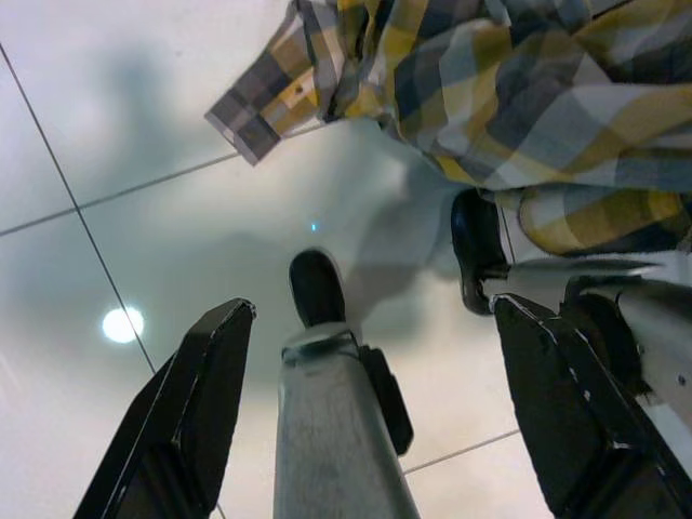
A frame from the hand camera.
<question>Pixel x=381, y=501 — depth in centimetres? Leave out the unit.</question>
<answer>17.8</answer>
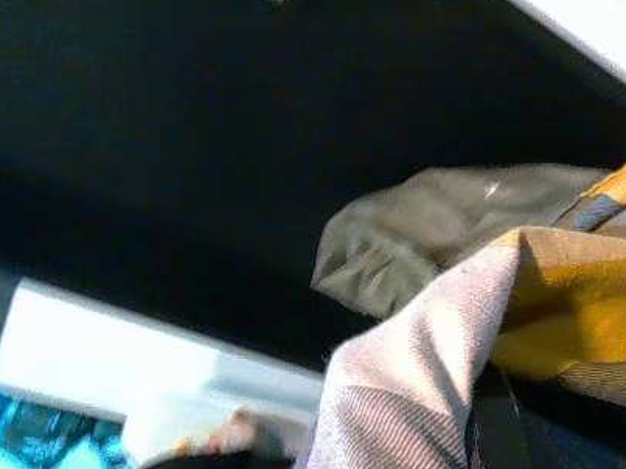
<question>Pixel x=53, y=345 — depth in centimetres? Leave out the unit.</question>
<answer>124.1</answer>
